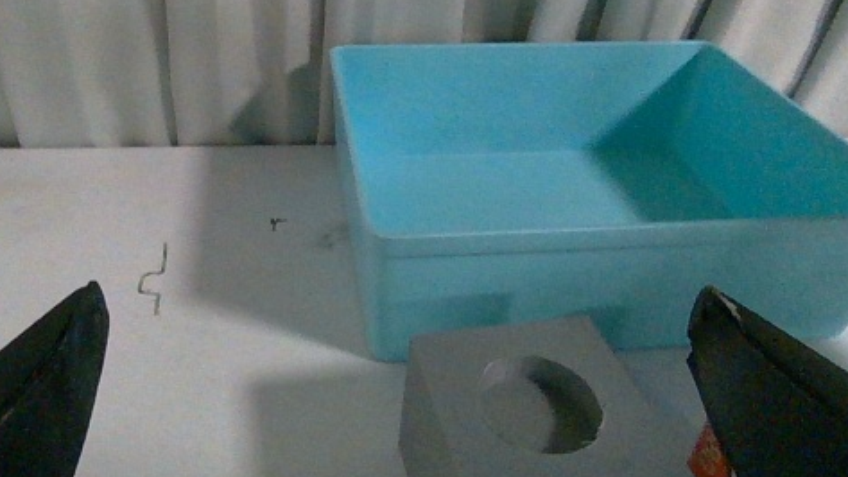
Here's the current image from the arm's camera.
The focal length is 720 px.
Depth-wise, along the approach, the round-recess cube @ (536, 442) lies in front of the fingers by 4.5 in.
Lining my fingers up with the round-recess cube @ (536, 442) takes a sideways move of 3.2 in to the right.
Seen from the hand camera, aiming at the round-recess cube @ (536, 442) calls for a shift down.
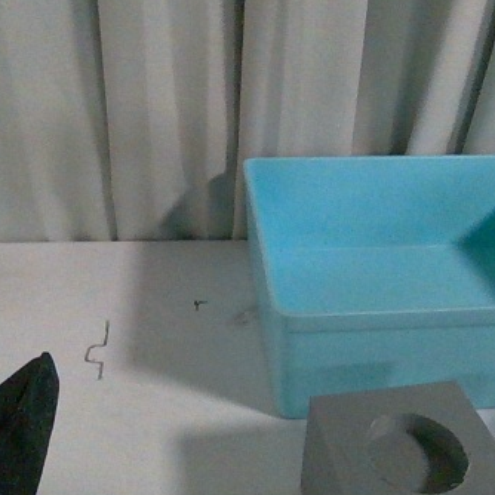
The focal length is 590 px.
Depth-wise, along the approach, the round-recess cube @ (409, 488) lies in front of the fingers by 4.4 in.
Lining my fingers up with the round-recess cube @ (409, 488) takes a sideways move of 3.1 in to the right.
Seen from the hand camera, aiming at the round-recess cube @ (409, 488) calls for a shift down.
